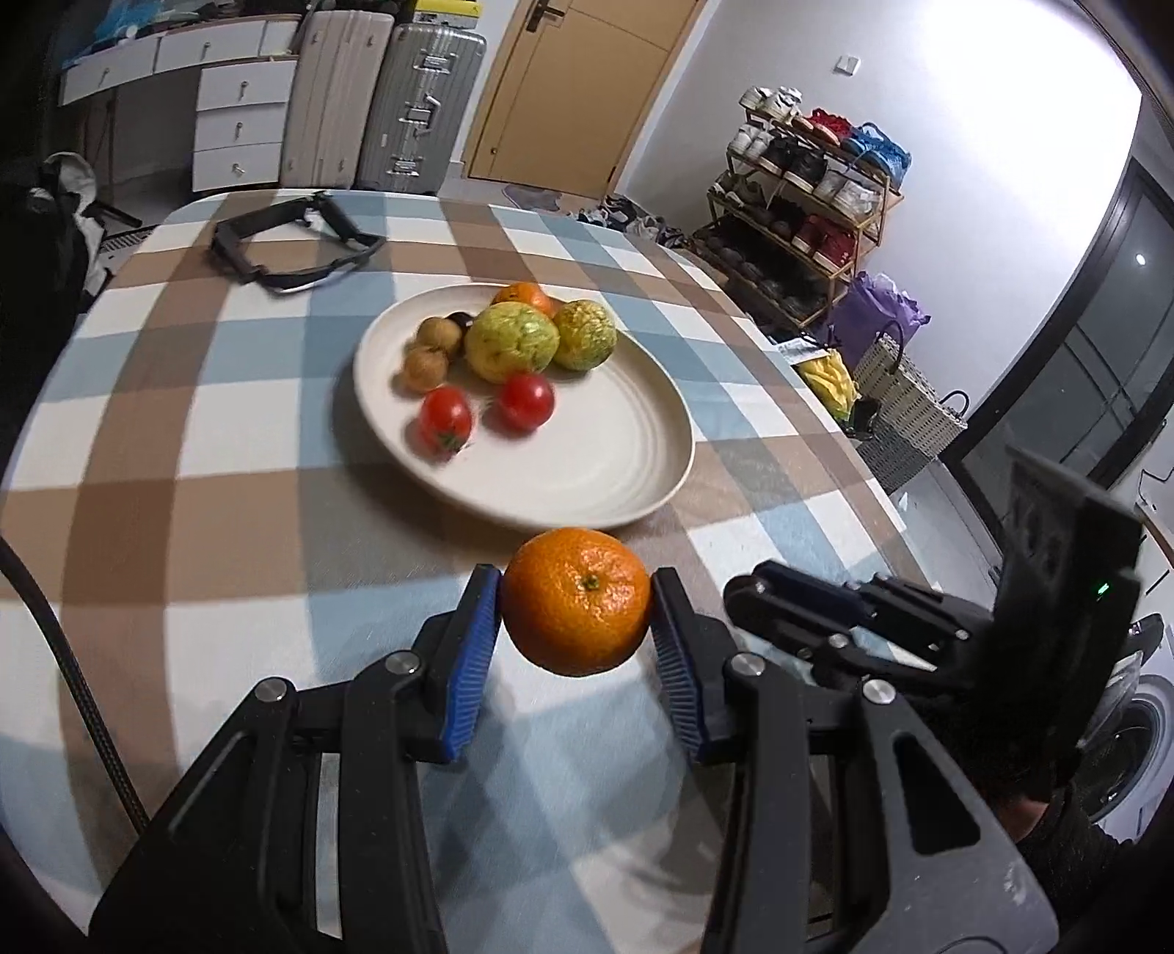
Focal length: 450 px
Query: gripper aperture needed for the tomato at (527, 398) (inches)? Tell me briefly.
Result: The tomato at (527, 398): about 1.2 inches.
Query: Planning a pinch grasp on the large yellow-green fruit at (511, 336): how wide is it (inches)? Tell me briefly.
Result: About 2.1 inches across.
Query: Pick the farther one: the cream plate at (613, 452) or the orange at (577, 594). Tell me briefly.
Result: That would be the cream plate.
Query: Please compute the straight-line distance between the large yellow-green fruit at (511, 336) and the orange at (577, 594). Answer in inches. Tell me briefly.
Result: Roughly 6.6 inches in a straight line.
